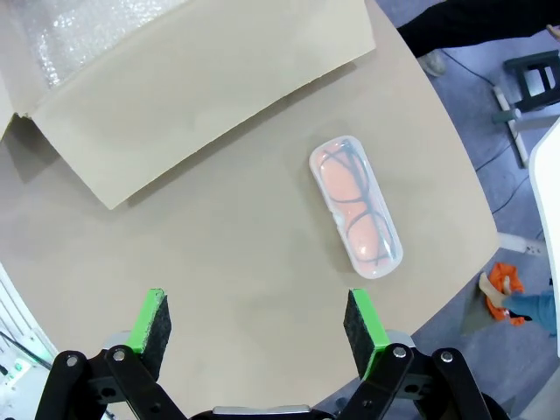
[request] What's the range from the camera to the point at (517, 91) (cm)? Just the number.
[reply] 148.9
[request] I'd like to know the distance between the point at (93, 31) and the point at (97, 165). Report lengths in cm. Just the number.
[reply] 18.1
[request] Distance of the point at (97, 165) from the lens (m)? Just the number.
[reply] 0.256
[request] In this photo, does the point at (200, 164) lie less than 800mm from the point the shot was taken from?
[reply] yes
